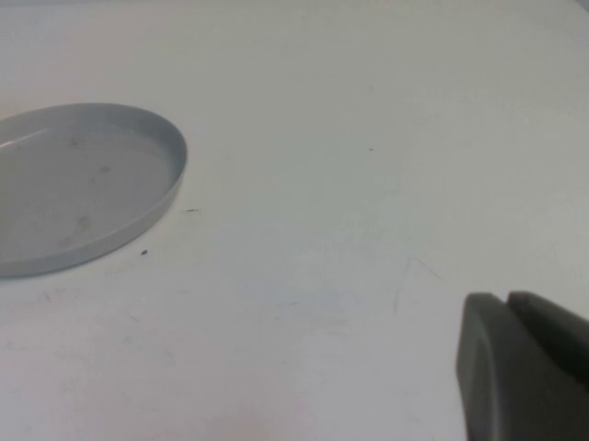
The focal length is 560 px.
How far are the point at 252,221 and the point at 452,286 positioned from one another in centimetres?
13.5

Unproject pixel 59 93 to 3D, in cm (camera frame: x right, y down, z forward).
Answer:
(-21.9, -13.1, 52.8)

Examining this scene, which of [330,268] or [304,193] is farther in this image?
[304,193]

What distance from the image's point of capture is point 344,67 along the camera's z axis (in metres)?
0.56

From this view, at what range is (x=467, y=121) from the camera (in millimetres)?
474

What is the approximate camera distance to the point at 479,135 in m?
0.46

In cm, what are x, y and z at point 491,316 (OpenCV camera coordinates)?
(3.7, 1.6, 10.4)

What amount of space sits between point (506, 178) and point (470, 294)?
128mm

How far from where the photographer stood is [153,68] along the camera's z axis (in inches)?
22.35

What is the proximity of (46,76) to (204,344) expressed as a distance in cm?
38.9

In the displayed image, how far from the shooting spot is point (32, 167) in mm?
426

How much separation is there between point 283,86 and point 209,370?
0.33 m

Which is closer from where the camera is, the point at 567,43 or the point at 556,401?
the point at 556,401

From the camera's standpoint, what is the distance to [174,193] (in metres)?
0.39

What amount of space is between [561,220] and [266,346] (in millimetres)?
216

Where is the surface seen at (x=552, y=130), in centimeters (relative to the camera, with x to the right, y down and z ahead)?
(21.2, -8.3, 45.9)

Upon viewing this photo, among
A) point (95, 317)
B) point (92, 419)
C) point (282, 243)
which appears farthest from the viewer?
point (282, 243)

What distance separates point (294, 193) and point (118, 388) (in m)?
0.18

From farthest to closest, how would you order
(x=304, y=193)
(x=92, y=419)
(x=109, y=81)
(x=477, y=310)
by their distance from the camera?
(x=109, y=81), (x=304, y=193), (x=92, y=419), (x=477, y=310)

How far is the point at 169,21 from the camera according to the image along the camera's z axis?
0.67 meters

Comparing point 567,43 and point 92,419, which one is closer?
point 92,419

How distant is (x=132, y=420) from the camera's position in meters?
0.26

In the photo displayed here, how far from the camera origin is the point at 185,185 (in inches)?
16.15
